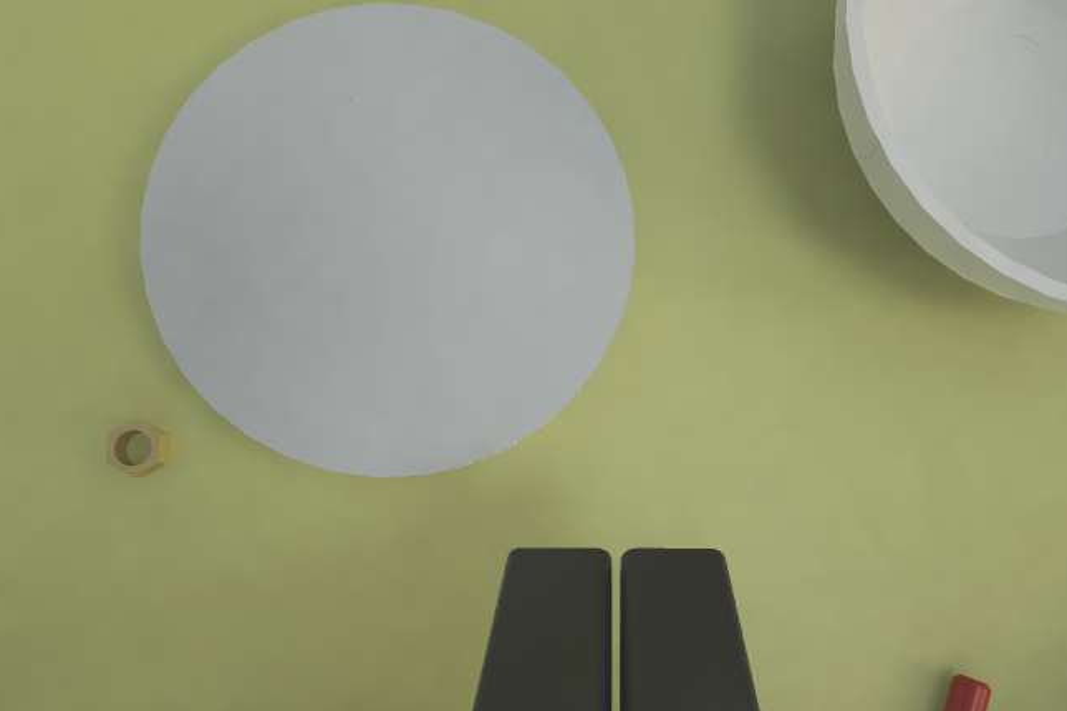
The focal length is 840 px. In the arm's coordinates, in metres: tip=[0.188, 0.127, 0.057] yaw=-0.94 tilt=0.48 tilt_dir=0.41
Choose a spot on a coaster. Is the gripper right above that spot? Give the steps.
Coaster: at (386, 239)
Going straight down, the gripper lands at: (585, 573)
Error right in the picture ≈ -0.041 m
Error up in the picture ≈ 0.067 m
Picture right, in the arm's axes = (cos(yaw), sin(yaw)) = (cos(-0.94), sin(-0.94)) = (0.590, -0.808)
Picture up, in the arm's axes = (-sin(yaw), cos(yaw)) = (0.808, 0.590)
Move = error right × picture right + error up × picture up = -0.041 × (0.590, -0.808) + 0.067 × (0.808, 0.590) = (0.030, 0.073) m
Target = tip + move = (0.188, 0.127) + (0.030, 0.073) = (0.218, 0.200) m
Distance to move = √(0.030² + 0.073²) = 0.079 m
Lined up (within 0.02 m)? 0.079 ≥ 0.02, so no
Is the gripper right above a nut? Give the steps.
Nut: at (121, 441)
Going straight down, the gripper lands at: (585, 573)
Error right in the picture ≈ -0.090 m
Error up in the picture ≈ 0.026 m
Picture right, in the arm's axes = (cos(yaw), sin(yaw)) = (cos(-0.94), sin(-0.94)) = (0.590, -0.808)
Picture up, in the arm's axes = (-sin(yaw), cos(yaw)) = (0.808, 0.590)
Move = error right × picture right + error up × picture up = -0.090 × (0.590, -0.808) + 0.026 × (0.808, 0.590) = (-0.032, 0.088) m
Target = tip + move = (0.188, 0.127) + (-0.032, 0.088) = (0.156, 0.215) m
Distance to move = √((-0.032)² + 0.088²) = 0.094 m
Lined up (within 0.02 m)? 0.094 ≥ 0.02, so no
